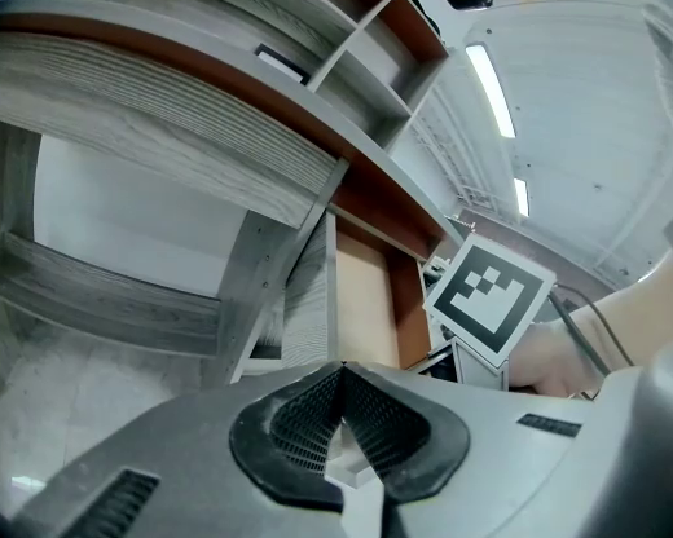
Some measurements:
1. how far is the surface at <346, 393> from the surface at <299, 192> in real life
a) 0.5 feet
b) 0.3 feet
a) 0.5 feet
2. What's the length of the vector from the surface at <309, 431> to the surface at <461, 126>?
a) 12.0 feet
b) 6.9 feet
a) 12.0 feet
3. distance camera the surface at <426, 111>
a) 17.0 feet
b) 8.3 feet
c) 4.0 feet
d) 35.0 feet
b) 8.3 feet
